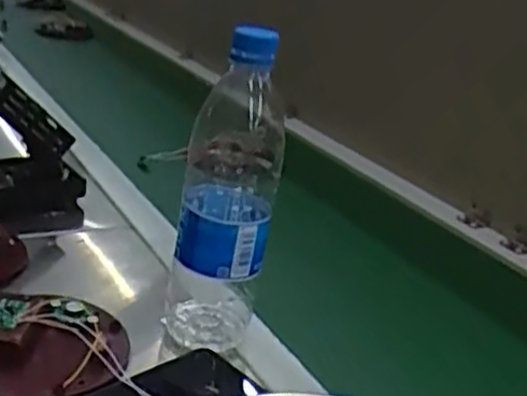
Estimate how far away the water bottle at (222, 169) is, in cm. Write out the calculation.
Endpoints: (253, 26), (208, 349)
True size ≈ 22.3 cm
Apparent size = sqrt((253 - 208)^2 + (349 - 26)^2) = 326 px
Focal length ≈ 740 px
Distance = focal length * true size / apparent size = 740 * 22.3 / 326 = 50.6 cm
